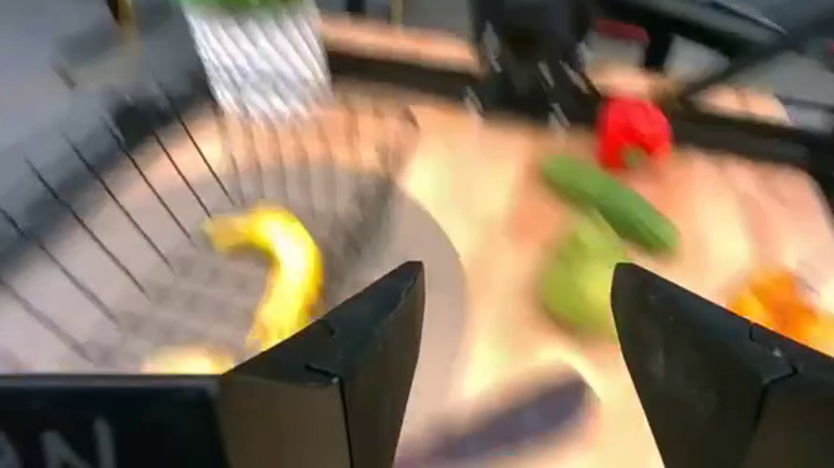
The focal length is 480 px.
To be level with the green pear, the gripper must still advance 22.0 cm.
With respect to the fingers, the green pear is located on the right.
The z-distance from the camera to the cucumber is 45.0 cm.
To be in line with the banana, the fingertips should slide 15.8 cm left.
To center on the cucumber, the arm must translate right.
